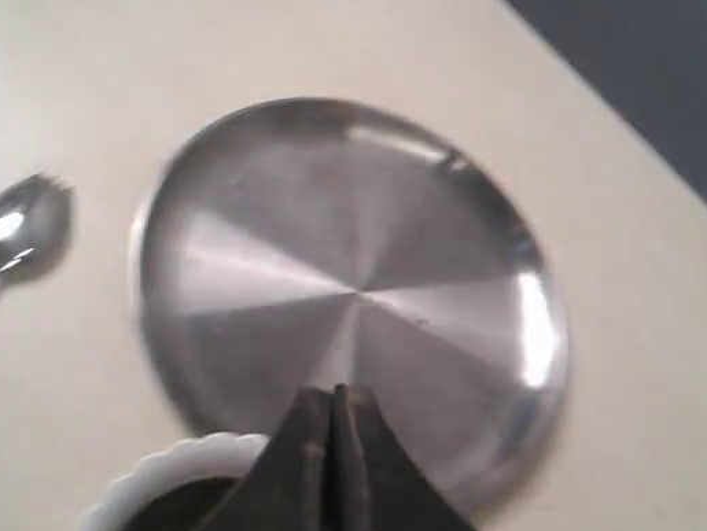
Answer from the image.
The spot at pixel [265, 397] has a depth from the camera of 36.2 cm.
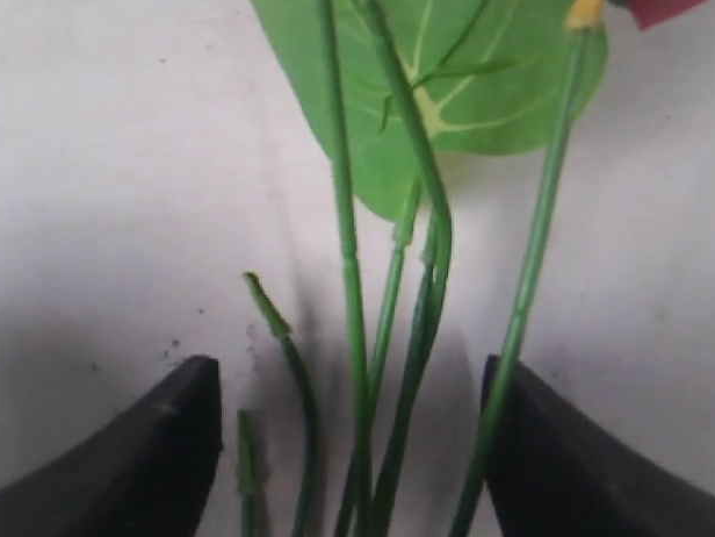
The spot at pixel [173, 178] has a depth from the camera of 14.0 cm.
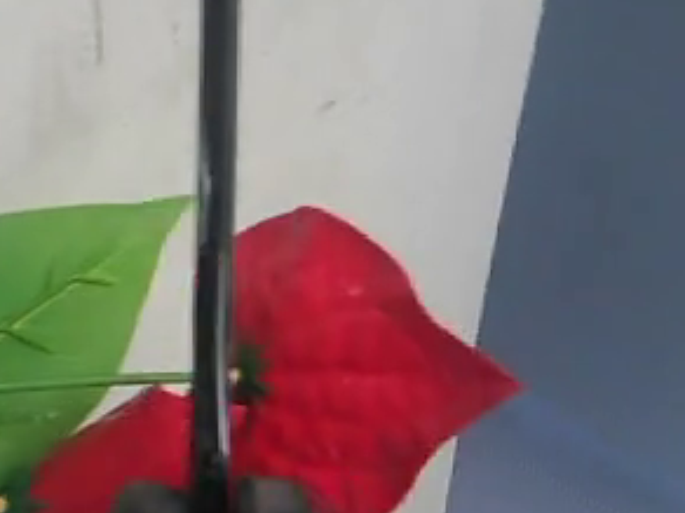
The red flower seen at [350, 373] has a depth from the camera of 27.1 cm.
